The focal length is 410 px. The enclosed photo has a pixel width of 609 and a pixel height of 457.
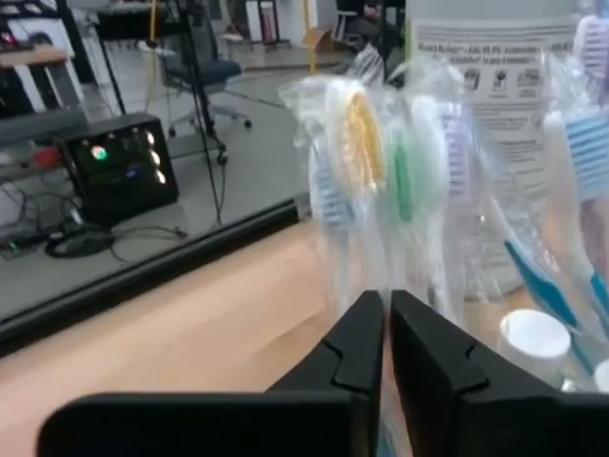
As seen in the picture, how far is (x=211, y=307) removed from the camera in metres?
0.302

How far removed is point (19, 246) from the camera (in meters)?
2.151

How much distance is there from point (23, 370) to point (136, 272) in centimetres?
8.9

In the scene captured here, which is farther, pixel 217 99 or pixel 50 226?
pixel 217 99

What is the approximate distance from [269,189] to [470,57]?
226.0 centimetres

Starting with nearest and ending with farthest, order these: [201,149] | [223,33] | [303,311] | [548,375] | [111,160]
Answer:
[548,375], [303,311], [111,160], [201,149], [223,33]

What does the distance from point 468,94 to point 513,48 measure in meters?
0.030

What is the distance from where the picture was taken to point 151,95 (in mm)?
3436

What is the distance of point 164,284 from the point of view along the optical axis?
1.094 ft

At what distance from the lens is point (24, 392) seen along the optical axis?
257 mm

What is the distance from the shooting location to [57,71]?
2272 mm

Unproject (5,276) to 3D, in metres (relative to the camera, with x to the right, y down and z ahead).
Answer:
(-1.322, 0.213, 1.956)

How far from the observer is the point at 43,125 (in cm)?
214.0

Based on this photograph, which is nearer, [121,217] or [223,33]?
[121,217]

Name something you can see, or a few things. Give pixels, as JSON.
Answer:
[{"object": "wrapped toothbrush", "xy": [368, 241]}]

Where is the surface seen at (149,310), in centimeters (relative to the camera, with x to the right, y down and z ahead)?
(-11.1, 5.9, 30.8)

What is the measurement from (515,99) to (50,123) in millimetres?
2414

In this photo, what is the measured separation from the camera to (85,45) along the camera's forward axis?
2.752 meters
